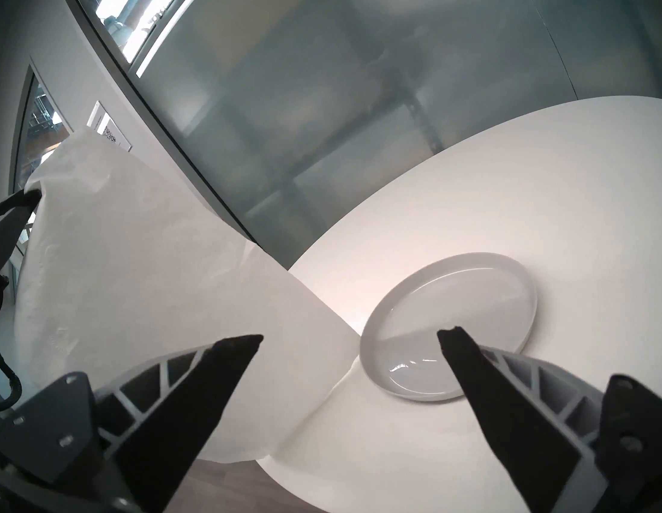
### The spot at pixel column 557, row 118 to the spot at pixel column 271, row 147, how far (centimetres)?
94.5

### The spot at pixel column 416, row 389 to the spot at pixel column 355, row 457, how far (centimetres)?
7.8

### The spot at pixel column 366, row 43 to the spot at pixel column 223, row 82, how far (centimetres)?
55.2

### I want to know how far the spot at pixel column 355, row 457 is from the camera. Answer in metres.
0.228

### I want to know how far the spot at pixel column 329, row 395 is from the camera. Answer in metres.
0.310

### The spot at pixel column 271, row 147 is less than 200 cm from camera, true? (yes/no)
Yes

